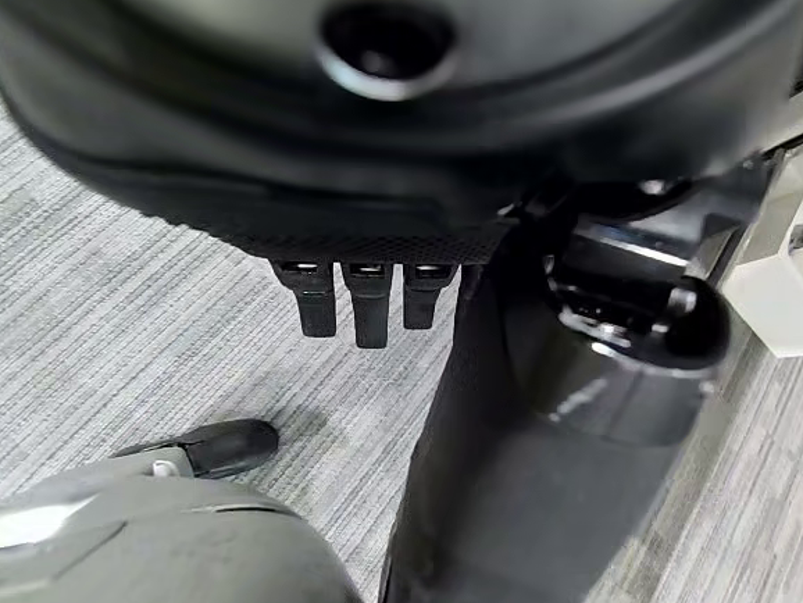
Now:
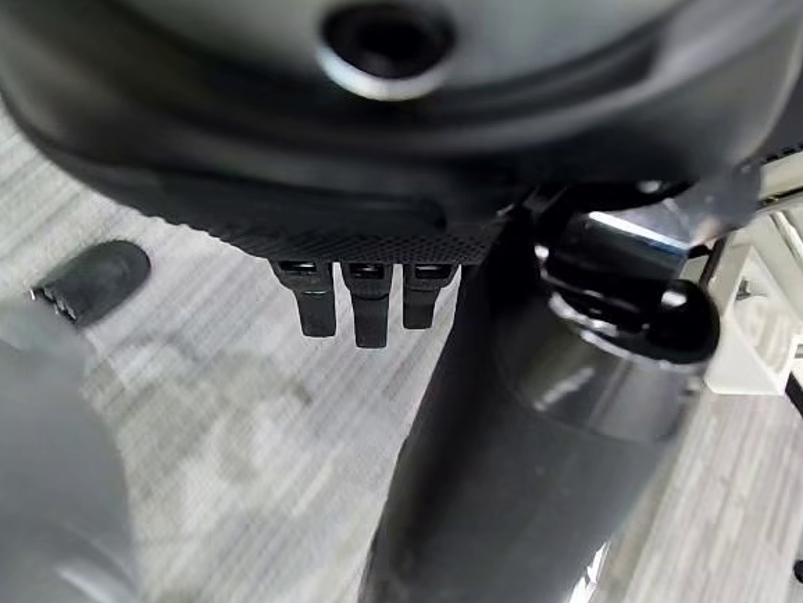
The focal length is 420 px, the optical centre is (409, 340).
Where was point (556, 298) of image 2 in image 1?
moved
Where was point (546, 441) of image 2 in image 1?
on the gripper
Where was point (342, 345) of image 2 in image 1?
hidden
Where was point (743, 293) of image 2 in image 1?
[801, 244]
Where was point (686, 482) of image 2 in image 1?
[744, 448]
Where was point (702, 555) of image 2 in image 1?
[764, 532]
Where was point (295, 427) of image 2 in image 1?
hidden
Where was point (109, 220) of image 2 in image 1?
hidden
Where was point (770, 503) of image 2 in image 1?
out of view
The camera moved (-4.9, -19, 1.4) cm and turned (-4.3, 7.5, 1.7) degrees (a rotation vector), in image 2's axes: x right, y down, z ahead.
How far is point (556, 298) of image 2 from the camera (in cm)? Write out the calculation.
In image 1: it moved, so can't triangulate
Estimated depth: about 6.5 cm
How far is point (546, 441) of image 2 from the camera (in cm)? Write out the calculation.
In image 1: it moves with the camera, so can't triangulate
Estimated depth: about 6.8 cm
